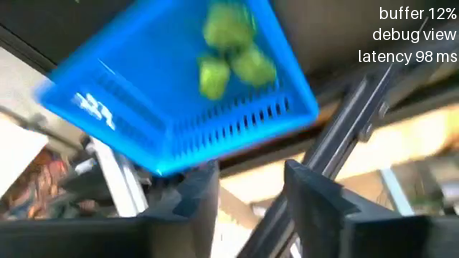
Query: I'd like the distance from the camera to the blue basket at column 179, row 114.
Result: ~24.0 centimetres
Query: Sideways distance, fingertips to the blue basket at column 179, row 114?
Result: 6.7 centimetres left
